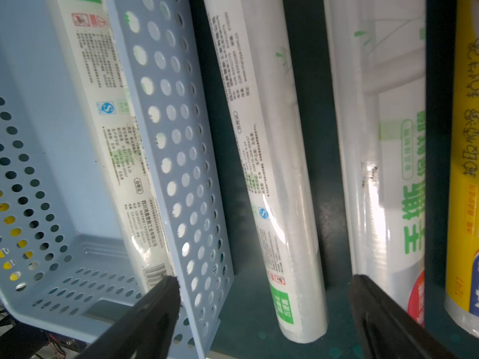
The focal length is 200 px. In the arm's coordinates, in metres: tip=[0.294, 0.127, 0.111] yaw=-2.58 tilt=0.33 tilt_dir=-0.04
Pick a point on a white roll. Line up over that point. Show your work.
White roll: at (247, 23)
Where the gripper would land: (288, 228)
Offset right in the image ~ -0.028 m
Offset up in the image ~ 0.121 m
Image right, in the arm's axes = (cos(yaw), sin(yaw)) = (cos(-2.58), sin(-2.58)) = (-0.846, -0.533)
Image up, in the arm's axes = (-sin(yaw), cos(yaw)) = (0.533, -0.846)
Move = offset right * image right + offset up * image up = -0.028 * (-0.846, -0.533) + 0.121 * (0.533, -0.846) = (0.088, -0.087) m
New position = tip + move = (0.294, 0.127) + (0.088, -0.087) = (0.382, 0.040) m
Distance to move = sqrt(0.088**2 + (-0.087)**2) = 0.124 m
Already lined up (within 0.02 m)? 0.124 >= 0.02, so no
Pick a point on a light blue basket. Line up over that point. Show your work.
Light blue basket: at (68, 266)
Where the gripper would land: (288, 228)
Offset right in the image ~ -0.293 m
Offset up in the image ~ -0.110 m
Image right, in the arm's axes = (cos(yaw), sin(yaw)) = (cos(-2.58), sin(-2.58)) = (-0.846, -0.533)
Image up, in the arm's axes = (-sin(yaw), cos(yaw)) = (0.533, -0.846)
Move = offset right * image right + offset up * image up = -0.293 * (-0.846, -0.533) + (-0.110) * (0.533, -0.846) = (0.189, 0.249) m
New position = tip + move = (0.294, 0.127) + (0.189, 0.249) = (0.483, 0.376) m
Distance to move = sqrt(0.189**2 + 0.249**2) = 0.313 m
Already lined up (within 0.02 m)? 0.313 >= 0.02, so no
